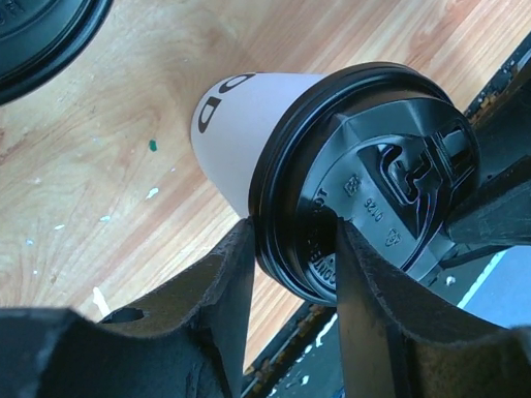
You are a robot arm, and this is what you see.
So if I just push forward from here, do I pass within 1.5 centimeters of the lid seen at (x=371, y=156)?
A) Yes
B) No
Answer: B)
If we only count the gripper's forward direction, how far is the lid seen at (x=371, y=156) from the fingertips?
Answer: 17 millimeters
